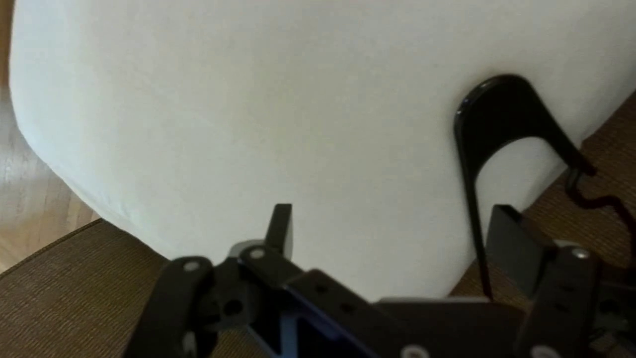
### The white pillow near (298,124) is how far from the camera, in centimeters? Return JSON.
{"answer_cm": 21.0}

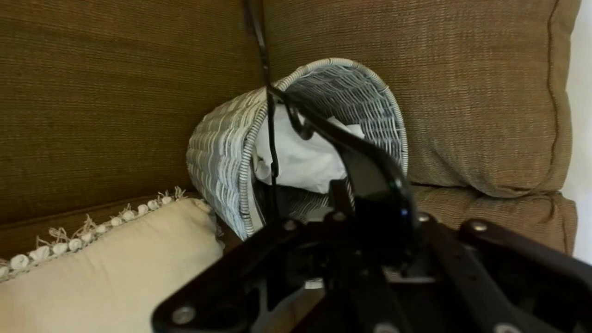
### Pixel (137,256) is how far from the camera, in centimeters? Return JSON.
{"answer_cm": 43.2}

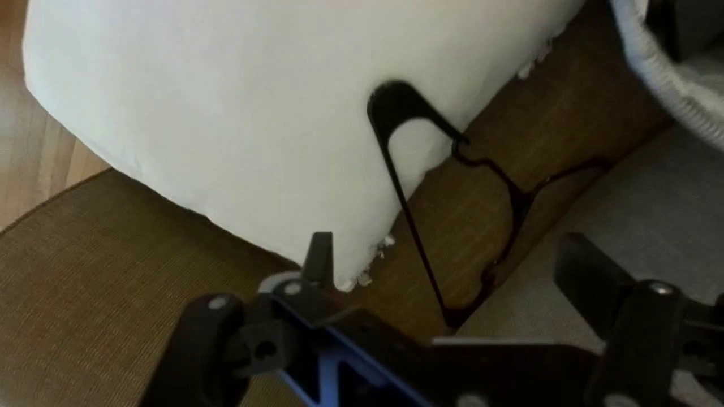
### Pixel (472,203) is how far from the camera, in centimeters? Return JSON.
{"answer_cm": 50.9}

